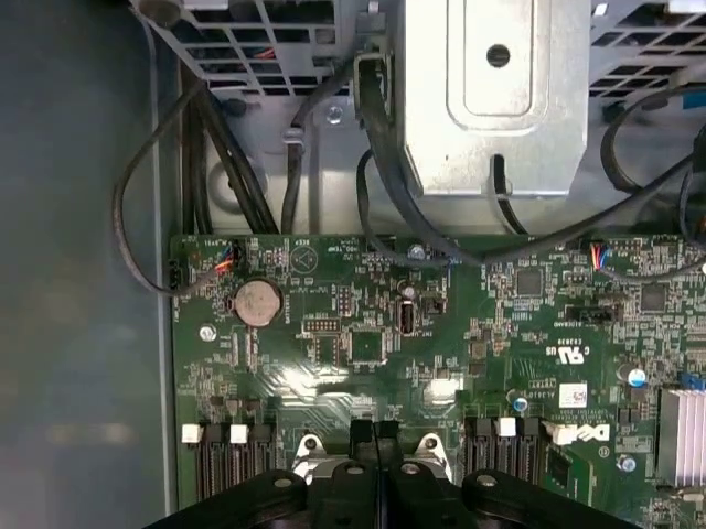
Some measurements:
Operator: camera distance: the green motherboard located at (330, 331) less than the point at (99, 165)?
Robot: Nope
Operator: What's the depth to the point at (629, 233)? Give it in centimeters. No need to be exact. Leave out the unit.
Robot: 21
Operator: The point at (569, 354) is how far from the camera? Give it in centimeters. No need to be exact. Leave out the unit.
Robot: 20
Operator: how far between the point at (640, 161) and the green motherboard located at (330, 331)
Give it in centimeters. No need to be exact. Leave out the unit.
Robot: 17
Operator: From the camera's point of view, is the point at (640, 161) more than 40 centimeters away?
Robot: Nope
